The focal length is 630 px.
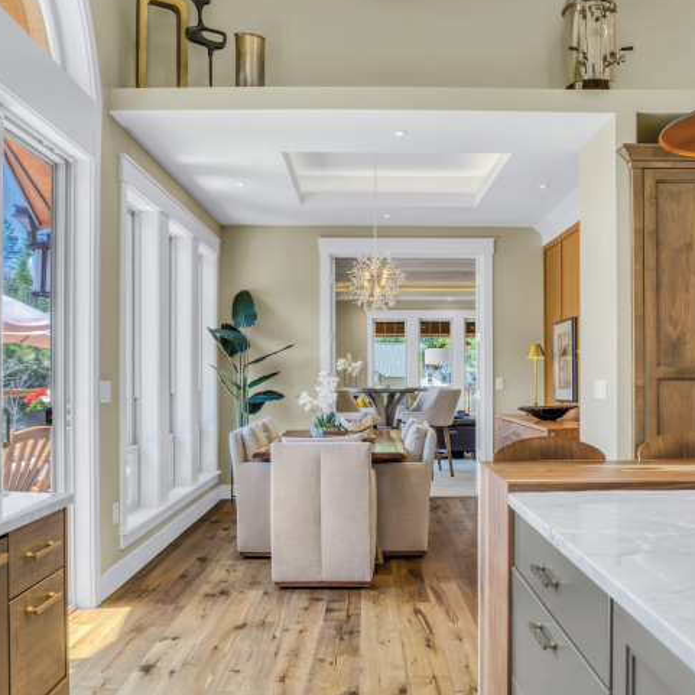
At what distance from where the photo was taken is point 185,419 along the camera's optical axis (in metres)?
5.21

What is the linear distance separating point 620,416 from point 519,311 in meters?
3.07

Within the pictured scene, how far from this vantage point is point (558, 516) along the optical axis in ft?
4.32

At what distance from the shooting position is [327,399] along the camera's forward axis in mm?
4421

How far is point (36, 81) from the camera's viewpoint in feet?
8.74

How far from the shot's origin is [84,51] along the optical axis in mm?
3159

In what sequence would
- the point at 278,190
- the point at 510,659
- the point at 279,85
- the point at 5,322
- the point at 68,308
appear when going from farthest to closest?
the point at 278,190 → the point at 279,85 → the point at 68,308 → the point at 5,322 → the point at 510,659

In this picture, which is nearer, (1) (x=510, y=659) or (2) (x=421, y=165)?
(1) (x=510, y=659)

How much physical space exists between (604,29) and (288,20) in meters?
1.80

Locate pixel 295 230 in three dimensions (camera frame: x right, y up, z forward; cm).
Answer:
(-51, 115, 632)

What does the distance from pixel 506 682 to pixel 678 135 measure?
5.27 ft

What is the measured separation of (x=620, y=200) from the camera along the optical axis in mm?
3391

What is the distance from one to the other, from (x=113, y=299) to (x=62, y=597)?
2178 mm

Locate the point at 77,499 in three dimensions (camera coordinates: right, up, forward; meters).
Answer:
(-1.34, -0.75, 3.11)

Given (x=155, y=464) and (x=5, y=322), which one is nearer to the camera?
(x=5, y=322)

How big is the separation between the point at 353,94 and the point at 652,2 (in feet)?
6.36

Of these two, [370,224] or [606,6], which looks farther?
[370,224]

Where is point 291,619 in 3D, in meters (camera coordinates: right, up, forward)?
(-0.27, -1.31, 2.97)

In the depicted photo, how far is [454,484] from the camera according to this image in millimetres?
6686

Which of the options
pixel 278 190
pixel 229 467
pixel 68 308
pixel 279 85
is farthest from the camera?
pixel 229 467

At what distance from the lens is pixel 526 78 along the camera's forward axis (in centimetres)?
382

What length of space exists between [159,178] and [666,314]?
10.7 ft

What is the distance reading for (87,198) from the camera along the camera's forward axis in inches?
125
